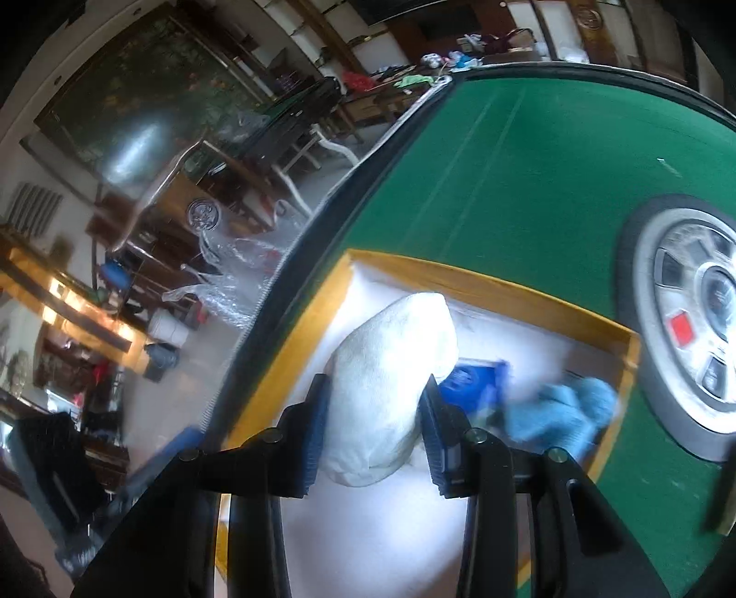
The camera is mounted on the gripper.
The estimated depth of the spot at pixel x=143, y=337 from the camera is 2.036 metres.
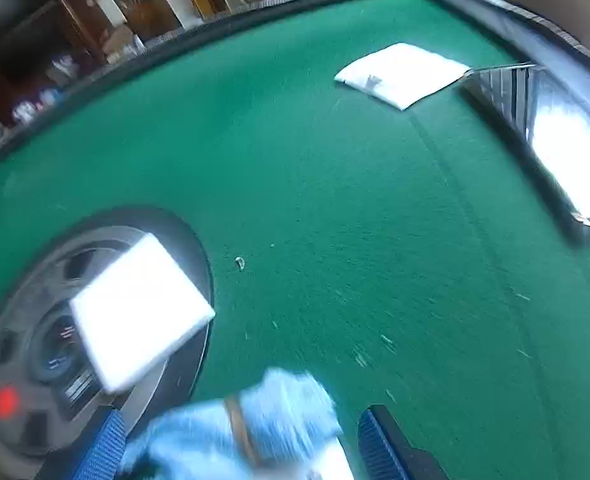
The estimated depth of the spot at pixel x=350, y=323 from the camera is 0.177 metres.
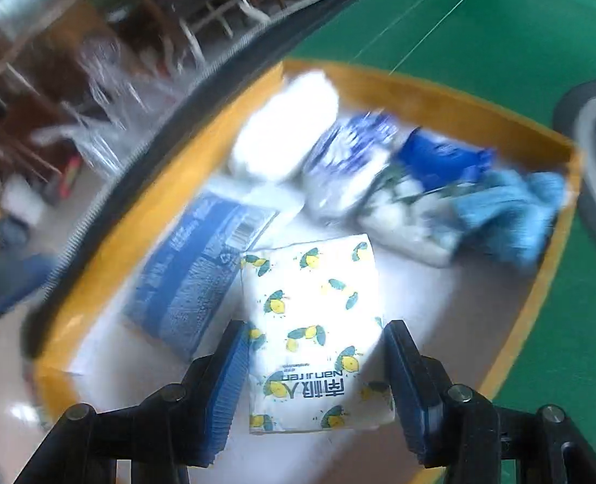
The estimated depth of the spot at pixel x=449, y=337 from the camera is 0.136 metres.
